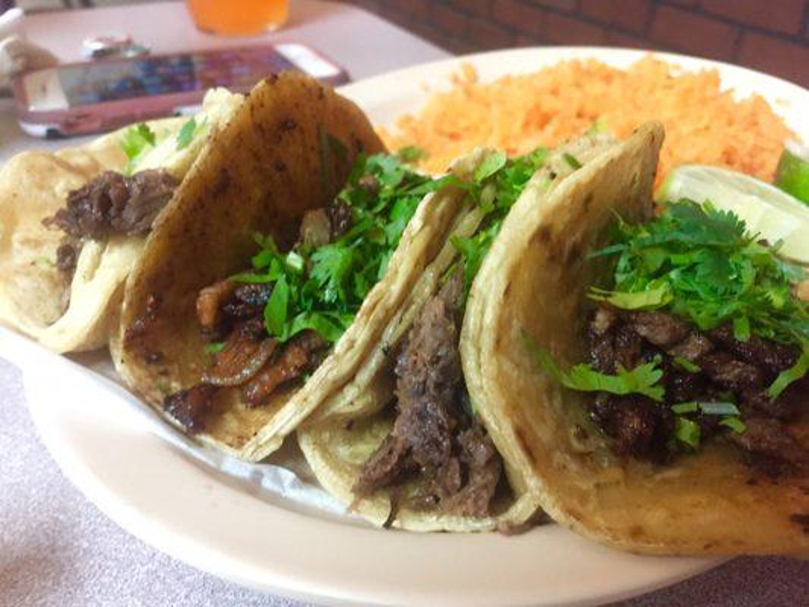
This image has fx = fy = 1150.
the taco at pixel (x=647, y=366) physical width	81mm
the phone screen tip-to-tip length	103mm
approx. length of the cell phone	143mm
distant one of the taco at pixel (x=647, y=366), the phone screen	The phone screen
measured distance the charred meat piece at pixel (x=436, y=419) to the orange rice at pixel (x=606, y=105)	193mm
